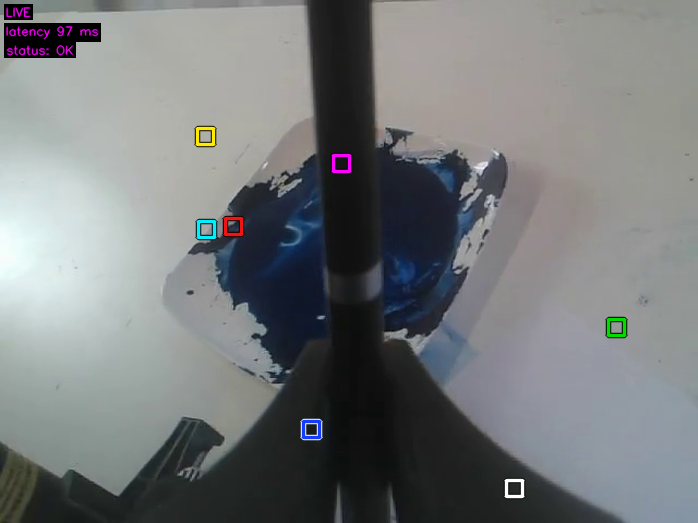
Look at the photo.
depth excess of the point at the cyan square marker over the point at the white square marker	46.3 cm.
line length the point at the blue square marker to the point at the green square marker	29.6 cm.
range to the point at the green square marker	32.6 cm.
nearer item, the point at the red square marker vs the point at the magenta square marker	The point at the magenta square marker.
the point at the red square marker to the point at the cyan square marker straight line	3.5 cm.
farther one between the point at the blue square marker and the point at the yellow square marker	The point at the yellow square marker.
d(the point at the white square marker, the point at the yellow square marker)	62.0 cm.
